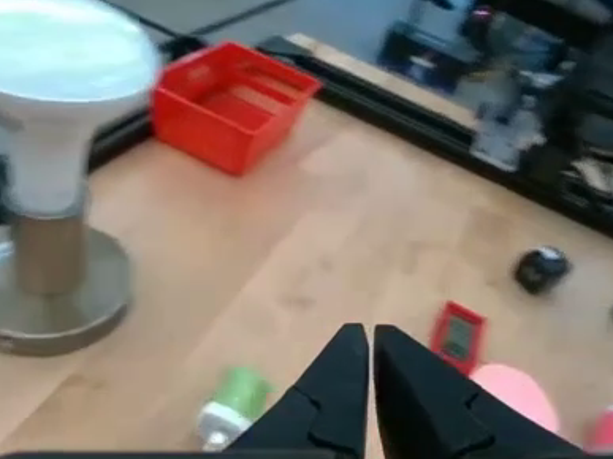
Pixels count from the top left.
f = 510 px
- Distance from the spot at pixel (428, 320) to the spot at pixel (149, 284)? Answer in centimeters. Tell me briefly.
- roughly 21.0 centimeters
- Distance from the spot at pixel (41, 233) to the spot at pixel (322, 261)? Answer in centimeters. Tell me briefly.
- roughly 21.1 centimeters
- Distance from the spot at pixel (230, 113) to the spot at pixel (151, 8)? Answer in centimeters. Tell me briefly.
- roughly 272.4 centimeters
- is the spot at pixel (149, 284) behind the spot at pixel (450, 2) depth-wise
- No
